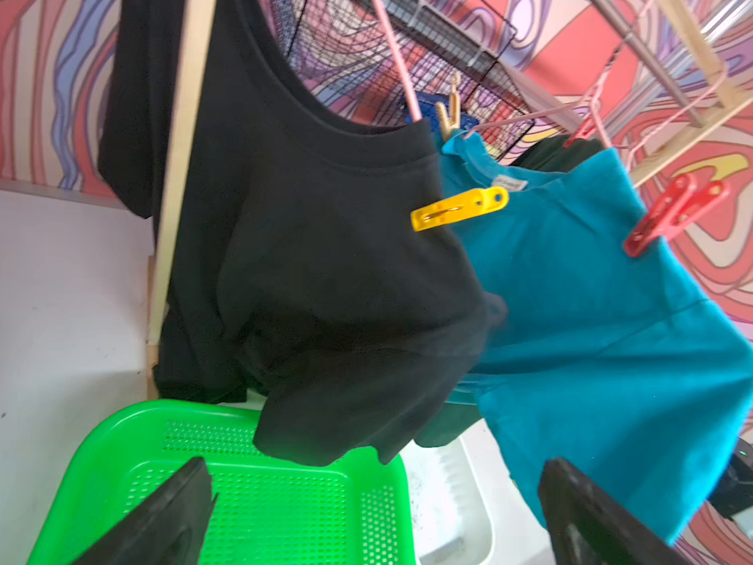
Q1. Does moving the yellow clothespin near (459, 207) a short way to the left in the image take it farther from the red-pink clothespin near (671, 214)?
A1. yes

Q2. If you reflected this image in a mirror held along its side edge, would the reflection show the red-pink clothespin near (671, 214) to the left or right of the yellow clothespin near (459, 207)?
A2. left

